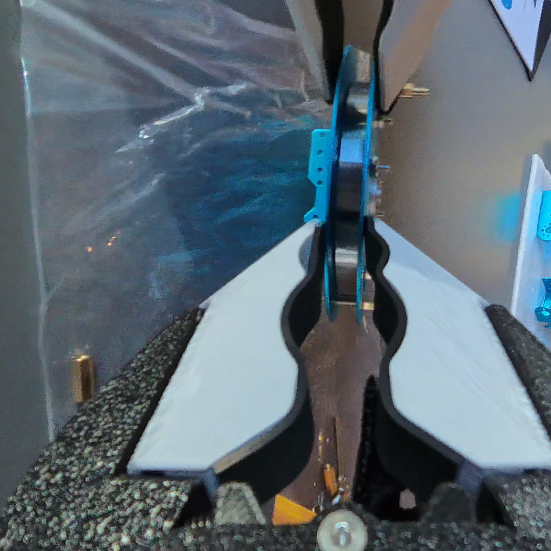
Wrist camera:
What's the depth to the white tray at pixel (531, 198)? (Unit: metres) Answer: Around 0.414 metres.
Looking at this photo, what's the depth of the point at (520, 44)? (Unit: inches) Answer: That's 15.6 inches.
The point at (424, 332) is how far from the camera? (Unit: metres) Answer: It's about 0.084 metres away.
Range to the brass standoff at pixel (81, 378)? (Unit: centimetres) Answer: The depth is 16.7 centimetres.
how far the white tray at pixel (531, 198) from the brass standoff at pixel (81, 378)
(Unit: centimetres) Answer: 44.1 centimetres
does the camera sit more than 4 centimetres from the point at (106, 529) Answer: yes
